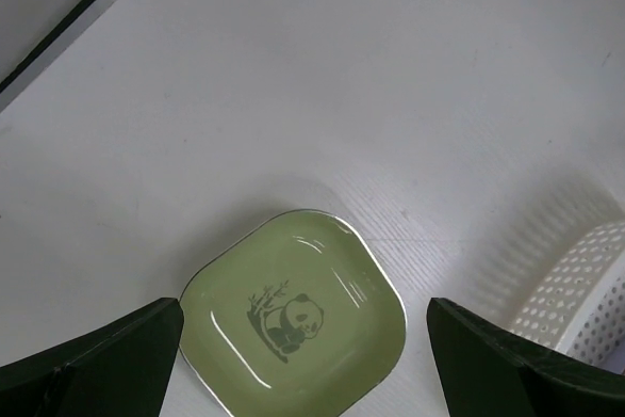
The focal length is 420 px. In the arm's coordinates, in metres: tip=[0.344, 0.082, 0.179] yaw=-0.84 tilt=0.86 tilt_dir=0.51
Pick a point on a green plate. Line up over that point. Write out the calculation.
Green plate: pixel (296, 319)
Spot straight below the gripper: (257, 271)
Error right in the picture ≈ 0.030 m
Error up in the picture ≈ -0.037 m
Picture right, in the arm's axes = (cos(yaw), sin(yaw)) = (cos(-0.84), sin(-0.84)) = (0.667, -0.745)
Picture up, in the arm's axes = (-sin(yaw), cos(yaw)) = (0.745, 0.667)
Move = error right × picture right + error up × picture up = 0.030 × (0.667, -0.745) + (-0.037) × (0.745, 0.667) = (-0.008, -0.047) m
New position = tip + move = (0.344, 0.082) + (-0.008, -0.047) = (0.336, 0.035) m
Distance to move = √((-0.008)² + (-0.047)²) = 0.048 m
Lined up before the move (within 0.02 m)? 0.048 ≥ 0.02, so no
